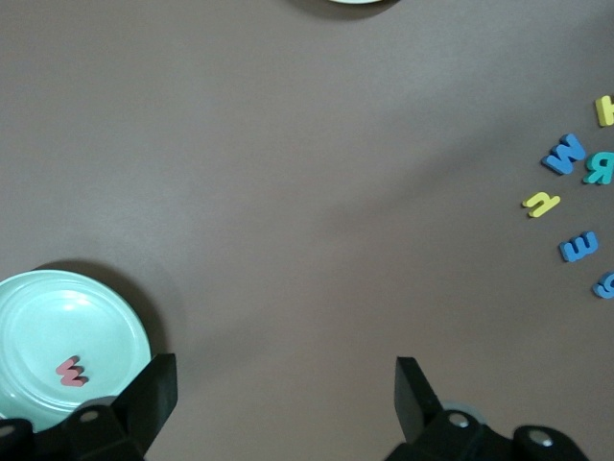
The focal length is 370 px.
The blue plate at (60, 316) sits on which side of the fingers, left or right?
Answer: Left
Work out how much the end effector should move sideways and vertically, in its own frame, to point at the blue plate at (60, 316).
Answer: Left 27.1 centimetres; down 5.2 centimetres
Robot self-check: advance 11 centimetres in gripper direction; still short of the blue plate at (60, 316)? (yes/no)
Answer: Yes
